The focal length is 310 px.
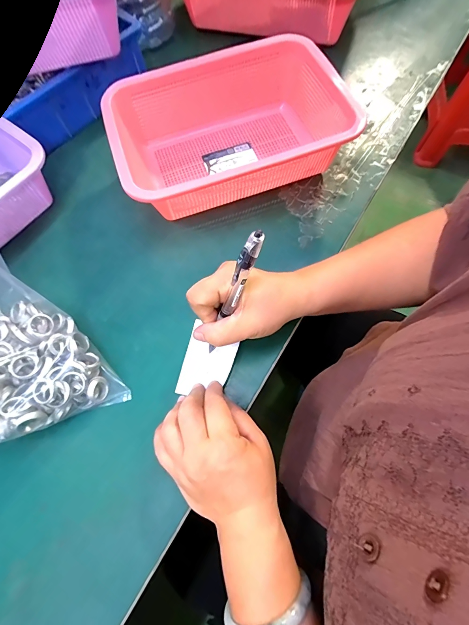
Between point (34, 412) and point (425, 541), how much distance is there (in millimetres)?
289

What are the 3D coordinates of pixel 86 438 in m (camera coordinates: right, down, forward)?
(-0.139, 0.119, 0.289)

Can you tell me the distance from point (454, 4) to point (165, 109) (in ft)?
1.643

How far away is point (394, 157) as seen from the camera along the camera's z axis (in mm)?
390

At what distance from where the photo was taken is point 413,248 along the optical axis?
10.91 inches

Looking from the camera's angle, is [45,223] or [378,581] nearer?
[378,581]

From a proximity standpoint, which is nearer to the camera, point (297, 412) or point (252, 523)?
point (252, 523)

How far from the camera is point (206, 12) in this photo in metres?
0.477

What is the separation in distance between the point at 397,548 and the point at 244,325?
0.168 m

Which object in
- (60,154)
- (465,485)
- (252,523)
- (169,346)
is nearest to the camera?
(465,485)

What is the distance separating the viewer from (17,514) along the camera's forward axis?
0.877ft

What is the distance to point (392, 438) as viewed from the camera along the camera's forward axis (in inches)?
7.38

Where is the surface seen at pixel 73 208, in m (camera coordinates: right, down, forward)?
(-0.202, -0.130, 0.386)

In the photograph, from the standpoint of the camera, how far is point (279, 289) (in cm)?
26.4

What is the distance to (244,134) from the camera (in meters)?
0.418

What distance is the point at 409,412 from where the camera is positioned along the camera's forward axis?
0.600 ft

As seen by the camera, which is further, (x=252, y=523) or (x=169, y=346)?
(x=169, y=346)

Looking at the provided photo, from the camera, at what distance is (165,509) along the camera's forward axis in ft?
0.868

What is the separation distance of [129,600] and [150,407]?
0.145 meters

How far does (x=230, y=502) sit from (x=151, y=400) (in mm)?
119

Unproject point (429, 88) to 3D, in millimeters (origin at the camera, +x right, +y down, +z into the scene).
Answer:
(274, -316, 433)

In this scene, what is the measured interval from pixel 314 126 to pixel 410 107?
153 mm

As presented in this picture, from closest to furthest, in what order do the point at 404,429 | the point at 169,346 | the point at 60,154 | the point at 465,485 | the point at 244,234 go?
the point at 465,485, the point at 404,429, the point at 169,346, the point at 244,234, the point at 60,154
